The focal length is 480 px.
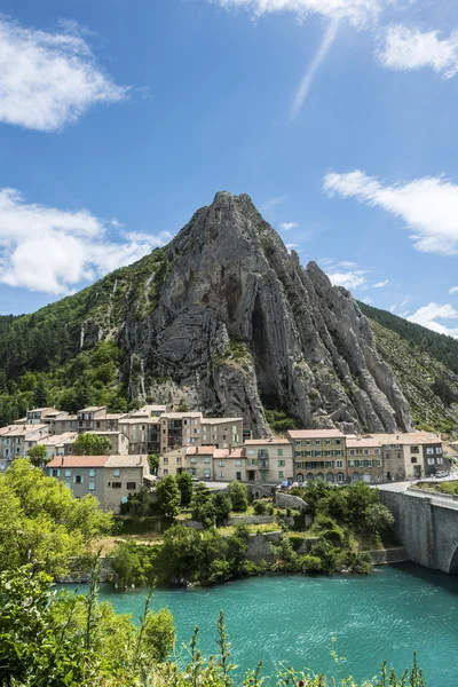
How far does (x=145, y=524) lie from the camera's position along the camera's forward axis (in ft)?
196

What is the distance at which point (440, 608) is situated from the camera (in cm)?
4244

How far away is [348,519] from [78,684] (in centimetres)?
5693

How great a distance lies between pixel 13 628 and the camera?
847 cm

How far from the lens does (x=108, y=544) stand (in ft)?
181

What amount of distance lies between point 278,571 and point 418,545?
1690 cm

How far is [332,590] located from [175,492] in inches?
854

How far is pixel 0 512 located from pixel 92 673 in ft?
87.3

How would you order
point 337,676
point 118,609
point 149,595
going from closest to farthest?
point 149,595
point 337,676
point 118,609

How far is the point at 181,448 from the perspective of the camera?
246 feet

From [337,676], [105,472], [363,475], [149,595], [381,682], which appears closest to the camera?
[149,595]

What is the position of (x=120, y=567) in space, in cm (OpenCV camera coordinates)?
(-1105, 2285, 4862)

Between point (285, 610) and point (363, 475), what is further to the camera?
point (363, 475)

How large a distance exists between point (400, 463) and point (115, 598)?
168 feet

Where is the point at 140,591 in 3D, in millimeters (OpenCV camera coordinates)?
(-8825, 24654, 47375)

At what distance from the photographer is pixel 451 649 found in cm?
3525

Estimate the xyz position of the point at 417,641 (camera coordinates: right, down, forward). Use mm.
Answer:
(14507, 22972, 36688)

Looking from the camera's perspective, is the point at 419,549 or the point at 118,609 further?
the point at 419,549

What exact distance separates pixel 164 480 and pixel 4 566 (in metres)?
34.1

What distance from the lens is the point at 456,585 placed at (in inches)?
1905

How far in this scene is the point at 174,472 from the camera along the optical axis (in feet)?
241

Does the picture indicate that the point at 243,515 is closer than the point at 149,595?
No

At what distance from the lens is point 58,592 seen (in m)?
12.9
